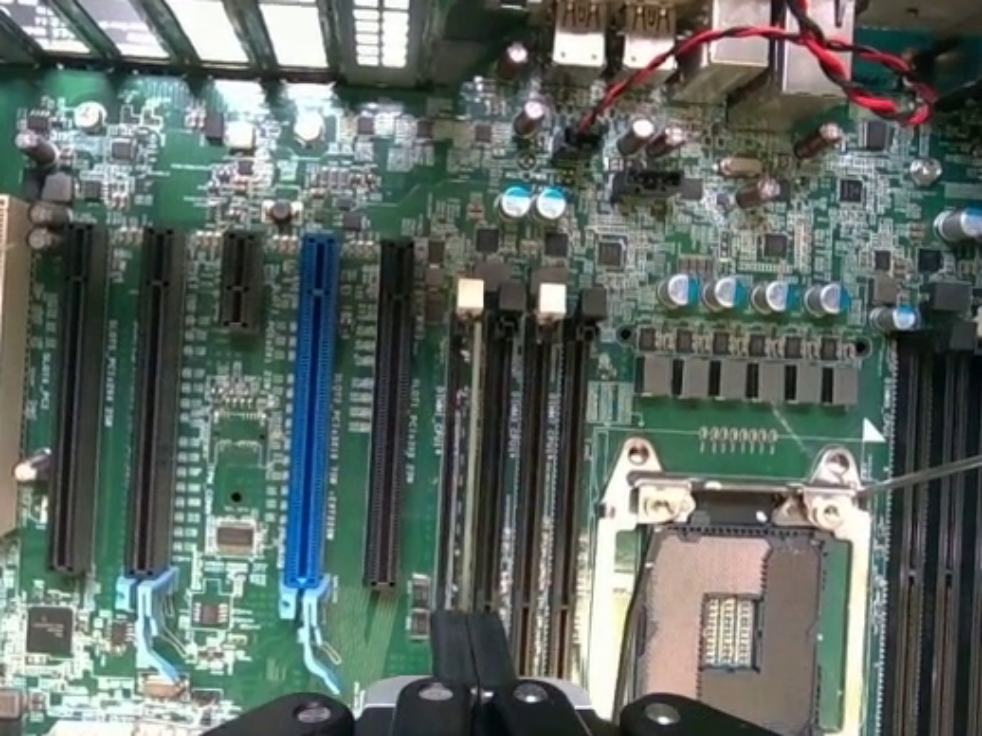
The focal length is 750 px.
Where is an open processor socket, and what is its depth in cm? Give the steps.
Location: (740, 598)
Endpoints: (591, 592), (867, 605)
Span in pixels = √((867 − 591)² + (605 − 592)²) = 276 px
Physical span ≈ 7.8 cm
Depth = focal length × physical span / span in pixels = 750 × 7.8 / 276 = 21.2 cm
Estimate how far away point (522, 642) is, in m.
0.199
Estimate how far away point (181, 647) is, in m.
0.199
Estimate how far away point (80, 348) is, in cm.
19.1
